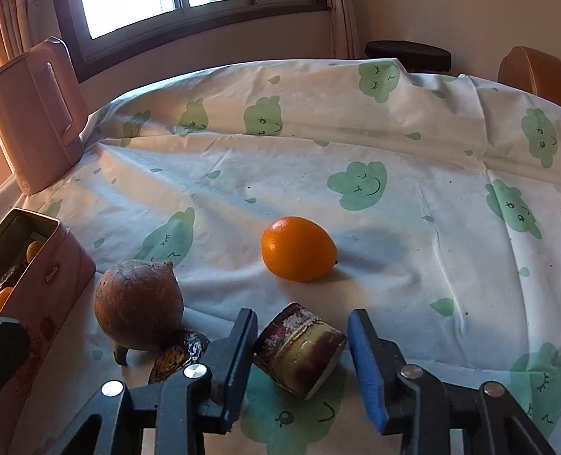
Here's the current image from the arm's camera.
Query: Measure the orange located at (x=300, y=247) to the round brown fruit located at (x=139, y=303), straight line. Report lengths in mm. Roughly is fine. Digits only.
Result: 81
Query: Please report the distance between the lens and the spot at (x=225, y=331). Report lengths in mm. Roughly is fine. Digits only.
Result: 138
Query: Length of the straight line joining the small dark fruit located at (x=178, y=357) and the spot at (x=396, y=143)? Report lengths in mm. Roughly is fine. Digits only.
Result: 233
